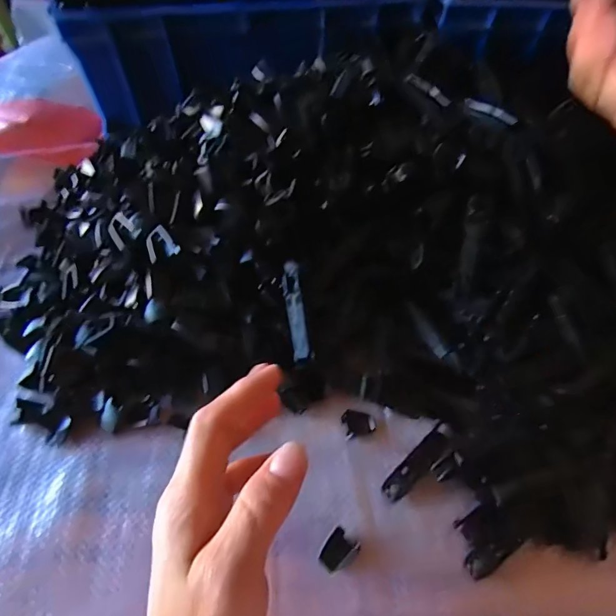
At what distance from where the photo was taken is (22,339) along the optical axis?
35.2cm

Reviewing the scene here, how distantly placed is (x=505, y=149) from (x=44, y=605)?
0.40m

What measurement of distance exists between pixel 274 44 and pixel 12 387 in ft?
1.19

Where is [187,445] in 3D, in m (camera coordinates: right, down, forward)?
(-0.052, 0.060, 0.197)

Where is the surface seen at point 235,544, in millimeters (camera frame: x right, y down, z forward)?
(-26, 86, 164)

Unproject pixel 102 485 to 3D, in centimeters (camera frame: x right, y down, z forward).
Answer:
(-13.6, 11.8, 30.0)

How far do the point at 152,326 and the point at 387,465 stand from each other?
19.2 centimetres

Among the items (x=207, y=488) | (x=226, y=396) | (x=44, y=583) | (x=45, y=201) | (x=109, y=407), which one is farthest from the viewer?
(x=45, y=201)

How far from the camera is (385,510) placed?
29.3 centimetres

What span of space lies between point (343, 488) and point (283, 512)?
0.433 feet

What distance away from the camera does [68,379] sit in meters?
0.32

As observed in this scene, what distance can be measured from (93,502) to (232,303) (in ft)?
0.52

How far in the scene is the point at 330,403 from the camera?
0.34 meters

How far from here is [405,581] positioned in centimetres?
27.2

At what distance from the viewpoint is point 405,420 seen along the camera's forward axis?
1.081ft

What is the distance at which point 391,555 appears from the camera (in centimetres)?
27.9

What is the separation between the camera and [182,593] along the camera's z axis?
0.16m

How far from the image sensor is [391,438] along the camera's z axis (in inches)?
12.76

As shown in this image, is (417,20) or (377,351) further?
(417,20)

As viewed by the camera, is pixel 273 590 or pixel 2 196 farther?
pixel 2 196

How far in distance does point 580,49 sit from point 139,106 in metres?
0.40

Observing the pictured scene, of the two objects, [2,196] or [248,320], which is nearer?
[248,320]

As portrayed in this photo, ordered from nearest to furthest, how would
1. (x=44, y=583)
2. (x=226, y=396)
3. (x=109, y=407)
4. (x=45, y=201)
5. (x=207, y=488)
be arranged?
(x=207, y=488), (x=226, y=396), (x=44, y=583), (x=109, y=407), (x=45, y=201)
